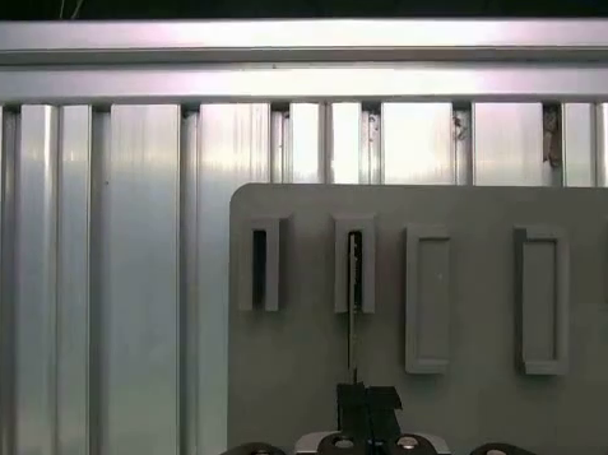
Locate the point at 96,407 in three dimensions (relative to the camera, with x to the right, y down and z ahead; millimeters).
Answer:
(-91, 79, 228)

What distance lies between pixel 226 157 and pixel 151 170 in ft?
0.111

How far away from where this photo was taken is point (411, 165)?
0.218m

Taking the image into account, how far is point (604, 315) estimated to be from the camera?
8.09 inches

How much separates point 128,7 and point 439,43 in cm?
102.2

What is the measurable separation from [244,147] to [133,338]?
97 millimetres

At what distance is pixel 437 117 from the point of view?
21.7 cm

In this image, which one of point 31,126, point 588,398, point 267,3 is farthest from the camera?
point 267,3

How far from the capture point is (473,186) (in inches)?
8.22

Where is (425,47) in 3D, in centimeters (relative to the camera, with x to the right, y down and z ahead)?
(5.3, -7.9, 21.6)

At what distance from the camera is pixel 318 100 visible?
221mm

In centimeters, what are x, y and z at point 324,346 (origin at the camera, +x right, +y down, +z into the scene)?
(0.9, 4.9, 21.3)

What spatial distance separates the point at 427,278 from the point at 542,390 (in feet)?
0.227

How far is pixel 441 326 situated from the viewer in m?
0.201

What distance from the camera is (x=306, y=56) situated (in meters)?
0.223

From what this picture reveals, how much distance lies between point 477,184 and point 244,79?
11.2 cm

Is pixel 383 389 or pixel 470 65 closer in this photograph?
pixel 383 389

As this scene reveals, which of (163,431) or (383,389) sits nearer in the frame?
(383,389)

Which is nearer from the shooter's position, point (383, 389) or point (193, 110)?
point (383, 389)

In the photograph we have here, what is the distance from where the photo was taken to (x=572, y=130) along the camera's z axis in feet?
0.702

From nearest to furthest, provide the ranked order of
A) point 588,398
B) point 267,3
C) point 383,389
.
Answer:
point 383,389 < point 588,398 < point 267,3

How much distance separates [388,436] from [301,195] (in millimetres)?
111

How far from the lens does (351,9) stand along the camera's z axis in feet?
3.367
